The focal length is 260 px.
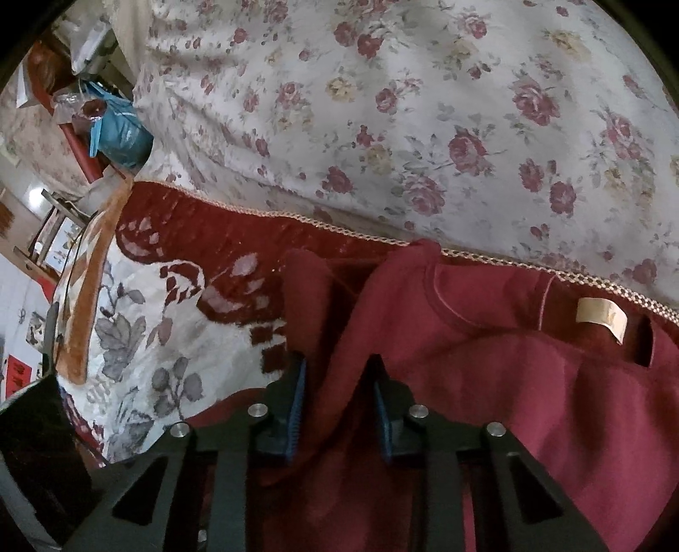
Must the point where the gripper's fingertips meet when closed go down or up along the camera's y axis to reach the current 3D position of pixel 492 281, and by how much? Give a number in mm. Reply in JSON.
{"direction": "up", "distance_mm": 44}

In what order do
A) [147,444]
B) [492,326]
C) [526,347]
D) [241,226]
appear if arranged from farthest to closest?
[241,226], [147,444], [492,326], [526,347]

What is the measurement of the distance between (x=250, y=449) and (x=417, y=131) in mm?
189

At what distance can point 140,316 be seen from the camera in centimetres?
31.8

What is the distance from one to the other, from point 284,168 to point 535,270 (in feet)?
0.771

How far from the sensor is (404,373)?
0.404 feet

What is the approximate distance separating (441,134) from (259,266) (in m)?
0.197

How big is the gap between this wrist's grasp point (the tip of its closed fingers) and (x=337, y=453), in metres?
0.045

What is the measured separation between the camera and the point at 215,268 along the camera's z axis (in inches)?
11.39

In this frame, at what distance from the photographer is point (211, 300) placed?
0.763 feet

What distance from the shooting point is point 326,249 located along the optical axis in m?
0.236

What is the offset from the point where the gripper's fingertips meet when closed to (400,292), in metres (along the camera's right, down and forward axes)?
(0.033, -0.036, 0.005)

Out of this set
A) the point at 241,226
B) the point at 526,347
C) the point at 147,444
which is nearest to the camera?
the point at 526,347

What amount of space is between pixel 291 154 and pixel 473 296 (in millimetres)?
197

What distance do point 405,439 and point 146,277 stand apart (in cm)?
40.8

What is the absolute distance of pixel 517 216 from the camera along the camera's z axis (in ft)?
0.442

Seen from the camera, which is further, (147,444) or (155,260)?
(155,260)

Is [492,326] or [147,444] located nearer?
[492,326]

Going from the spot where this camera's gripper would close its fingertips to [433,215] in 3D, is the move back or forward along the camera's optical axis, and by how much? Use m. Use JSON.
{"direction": "forward", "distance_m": 0.048}

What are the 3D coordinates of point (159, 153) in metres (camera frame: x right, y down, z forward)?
(-0.415, -0.330, 0.448)

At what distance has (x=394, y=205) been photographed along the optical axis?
19.2cm

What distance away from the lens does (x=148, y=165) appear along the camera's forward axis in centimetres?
45.5

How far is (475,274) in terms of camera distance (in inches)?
5.98

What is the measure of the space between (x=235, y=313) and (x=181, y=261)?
0.183 meters

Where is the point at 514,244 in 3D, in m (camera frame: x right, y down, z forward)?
(0.125, -0.034, 0.148)

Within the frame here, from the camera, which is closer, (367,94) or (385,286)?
(385,286)

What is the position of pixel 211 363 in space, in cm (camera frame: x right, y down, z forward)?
(-10.4, 6.0, 19.7)
